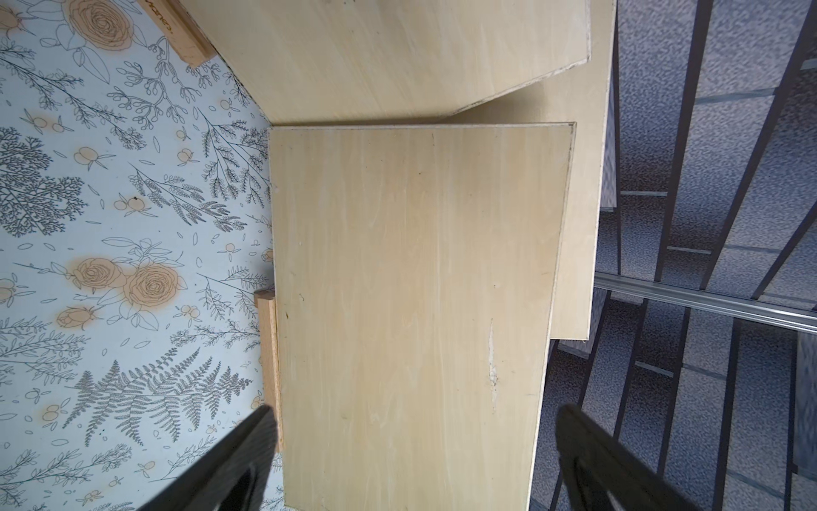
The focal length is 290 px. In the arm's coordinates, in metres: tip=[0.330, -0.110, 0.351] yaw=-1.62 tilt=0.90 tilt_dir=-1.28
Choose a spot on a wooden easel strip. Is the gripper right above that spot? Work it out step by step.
Wooden easel strip: at (265, 297)
Going straight down, the gripper lands at: (172, 262)
Error right in the image: about 0.076 m
Error up in the image: about -0.049 m
Image right, in the arm's axes = (cos(yaw), sin(yaw)) = (cos(-1.62), sin(-1.62)) = (-0.049, -0.999)
Image up, in the arm's axes = (-sin(yaw), cos(yaw)) = (0.999, -0.049)
Move = error right * image right + error up * image up = 0.076 * (-0.049, -0.999) + (-0.049) * (0.999, -0.049) = (-0.053, -0.074) m
Goal = tip + move = (0.330, -0.110) + (-0.053, -0.074) = (0.277, -0.184) m
Length of the move = sqrt((-0.053)^2 + (-0.074)^2) = 0.091 m
Lined up (within 0.02 m)? 0.091 >= 0.02, so no
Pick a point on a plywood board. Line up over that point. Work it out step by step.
Plywood board: at (418, 217)
Going straight down, the gripper lands at: (172, 262)
Error right in the image: about 0.154 m
Error up in the image: about 0.045 m
Image right, in the arm's axes = (cos(yaw), sin(yaw)) = (cos(-1.62), sin(-1.62)) = (-0.049, -0.999)
Image up, in the arm's axes = (-sin(yaw), cos(yaw)) = (0.999, -0.049)
Move = error right * image right + error up * image up = 0.154 * (-0.049, -0.999) + 0.045 * (0.999, -0.049) = (0.037, -0.156) m
Goal = tip + move = (0.330, -0.110) + (0.037, -0.156) = (0.367, -0.266) m
Length of the move = sqrt(0.037^2 + (-0.156)^2) = 0.160 m
Lined up to begin with (within 0.02 m)? 0.160 >= 0.02, so no
